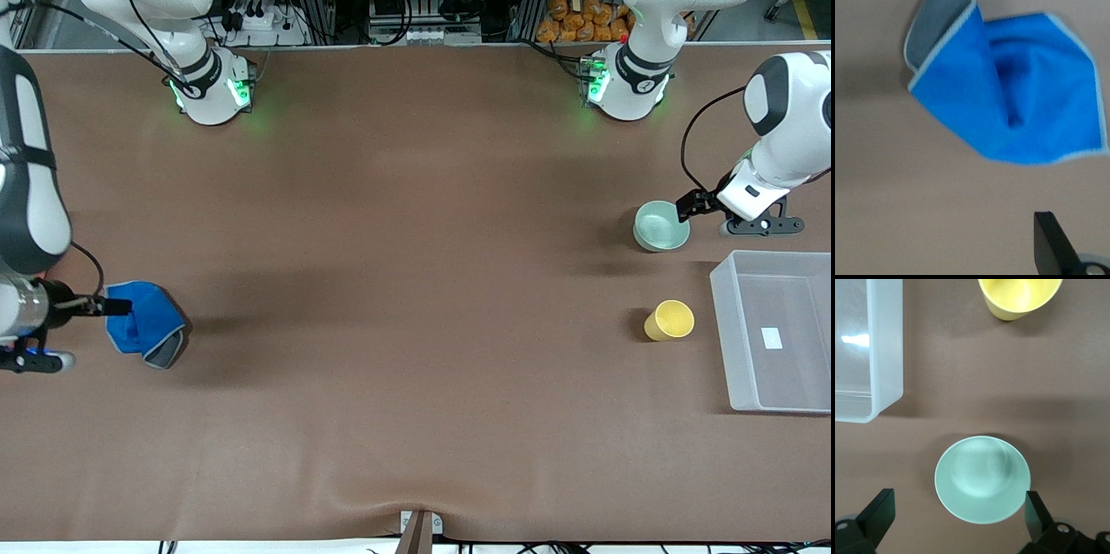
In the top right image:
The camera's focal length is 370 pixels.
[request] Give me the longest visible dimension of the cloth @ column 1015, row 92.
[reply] 211 millimetres
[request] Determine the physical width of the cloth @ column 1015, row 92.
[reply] 148 millimetres
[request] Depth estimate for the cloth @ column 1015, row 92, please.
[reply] 319 millimetres
